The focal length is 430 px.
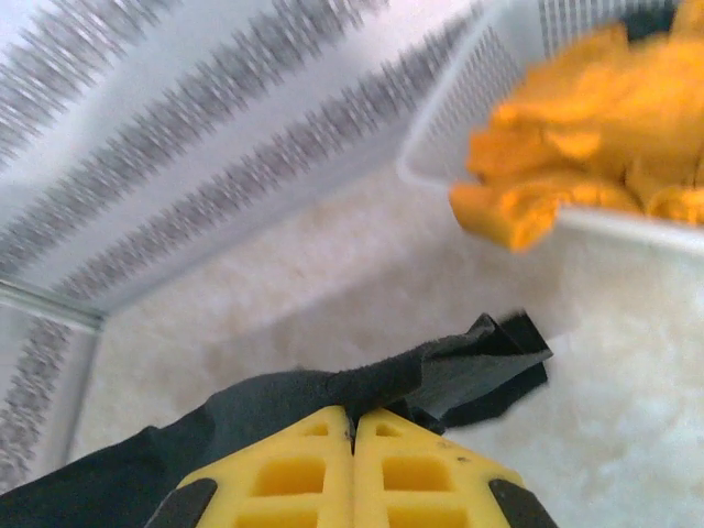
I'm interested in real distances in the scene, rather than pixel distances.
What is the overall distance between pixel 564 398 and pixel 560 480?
0.064 meters

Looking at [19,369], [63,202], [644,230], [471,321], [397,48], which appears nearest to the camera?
[644,230]

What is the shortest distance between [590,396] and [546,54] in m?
0.375

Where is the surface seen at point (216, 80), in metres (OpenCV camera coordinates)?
(-0.167, -0.231, 0.529)

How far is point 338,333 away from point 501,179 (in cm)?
26.3

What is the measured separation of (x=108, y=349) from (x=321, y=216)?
0.519 meters

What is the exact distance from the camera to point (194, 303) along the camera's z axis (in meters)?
0.729

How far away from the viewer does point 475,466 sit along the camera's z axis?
0.066m

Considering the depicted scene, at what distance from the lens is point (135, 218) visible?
707 millimetres

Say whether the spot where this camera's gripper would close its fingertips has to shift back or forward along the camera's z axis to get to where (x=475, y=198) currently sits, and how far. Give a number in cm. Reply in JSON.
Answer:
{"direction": "forward", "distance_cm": 27.1}

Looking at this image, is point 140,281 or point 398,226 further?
point 140,281

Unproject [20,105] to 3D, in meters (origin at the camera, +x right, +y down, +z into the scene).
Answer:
(-0.409, -0.202, 0.528)

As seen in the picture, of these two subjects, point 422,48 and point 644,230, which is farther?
point 422,48

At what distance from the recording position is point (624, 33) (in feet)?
1.307

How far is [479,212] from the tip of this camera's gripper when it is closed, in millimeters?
299

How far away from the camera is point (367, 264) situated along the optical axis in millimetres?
549

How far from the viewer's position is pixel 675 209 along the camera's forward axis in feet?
0.967

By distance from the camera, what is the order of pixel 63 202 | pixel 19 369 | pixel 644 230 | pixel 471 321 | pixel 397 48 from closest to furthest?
pixel 644 230 → pixel 471 321 → pixel 397 48 → pixel 63 202 → pixel 19 369

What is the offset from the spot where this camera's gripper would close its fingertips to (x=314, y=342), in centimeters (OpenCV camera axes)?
(-4.8, 5.7, 44.8)

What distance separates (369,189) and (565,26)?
294mm

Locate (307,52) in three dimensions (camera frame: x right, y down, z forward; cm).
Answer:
(-5.3, -25.6, 50.9)

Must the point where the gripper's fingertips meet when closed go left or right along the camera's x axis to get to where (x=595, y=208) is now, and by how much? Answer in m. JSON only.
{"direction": "right", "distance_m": 0.177}

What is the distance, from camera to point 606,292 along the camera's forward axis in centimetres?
37.9

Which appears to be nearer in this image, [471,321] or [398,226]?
[471,321]

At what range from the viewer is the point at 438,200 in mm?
530

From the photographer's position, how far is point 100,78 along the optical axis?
511 mm
